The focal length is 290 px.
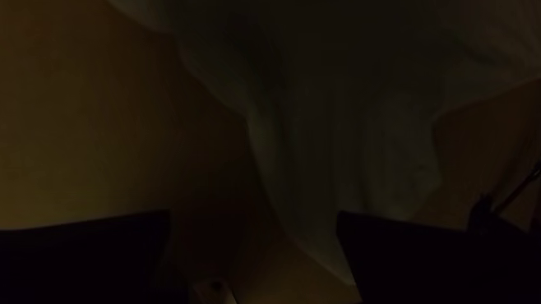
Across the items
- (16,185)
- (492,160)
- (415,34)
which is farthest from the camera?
(492,160)

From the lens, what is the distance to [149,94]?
0.144 m

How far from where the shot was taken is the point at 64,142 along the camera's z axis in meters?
0.135

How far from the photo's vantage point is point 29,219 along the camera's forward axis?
0.137 meters

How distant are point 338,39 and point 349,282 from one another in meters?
0.195

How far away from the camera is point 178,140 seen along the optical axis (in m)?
0.156

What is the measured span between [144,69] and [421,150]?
8.26 inches

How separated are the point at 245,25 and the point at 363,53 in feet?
0.262

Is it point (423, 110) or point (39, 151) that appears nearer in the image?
point (39, 151)

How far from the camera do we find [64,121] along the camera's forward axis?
0.132 metres

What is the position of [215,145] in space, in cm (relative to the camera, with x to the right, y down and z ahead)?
(-3.2, -0.4, 16.3)

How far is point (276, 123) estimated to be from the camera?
16.9cm

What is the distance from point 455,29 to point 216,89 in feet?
0.687

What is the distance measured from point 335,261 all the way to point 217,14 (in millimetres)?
196

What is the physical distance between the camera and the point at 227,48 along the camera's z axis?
0.148 metres

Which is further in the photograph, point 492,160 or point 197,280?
point 492,160

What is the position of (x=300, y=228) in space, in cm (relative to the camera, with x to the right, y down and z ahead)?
(2.1, 5.3, 19.4)

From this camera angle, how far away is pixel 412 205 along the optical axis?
0.225 meters

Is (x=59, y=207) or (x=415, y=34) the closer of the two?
(x=59, y=207)

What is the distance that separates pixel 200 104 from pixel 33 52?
11.1 centimetres

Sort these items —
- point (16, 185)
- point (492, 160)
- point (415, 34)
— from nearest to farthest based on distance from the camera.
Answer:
point (16, 185) → point (415, 34) → point (492, 160)

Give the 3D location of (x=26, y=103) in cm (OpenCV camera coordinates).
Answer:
(-14.5, -2.8, 12.1)

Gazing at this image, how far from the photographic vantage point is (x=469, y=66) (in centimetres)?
20.4
